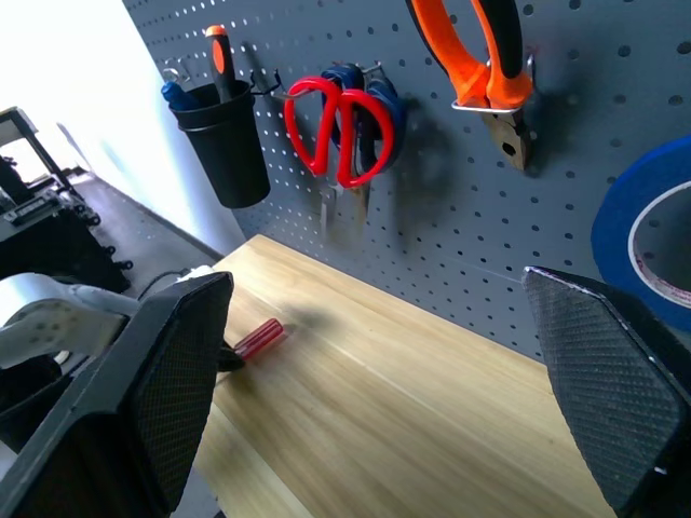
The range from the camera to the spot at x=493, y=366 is 42.2 centimetres.
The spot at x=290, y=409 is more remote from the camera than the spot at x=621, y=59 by 25.2 centimetres.
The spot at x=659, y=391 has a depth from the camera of 6.1 centimetres.
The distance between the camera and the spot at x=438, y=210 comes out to 38.9 centimetres.
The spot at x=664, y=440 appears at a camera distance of 6.0 centimetres.
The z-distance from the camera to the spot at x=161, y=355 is 6.5 centimetres.
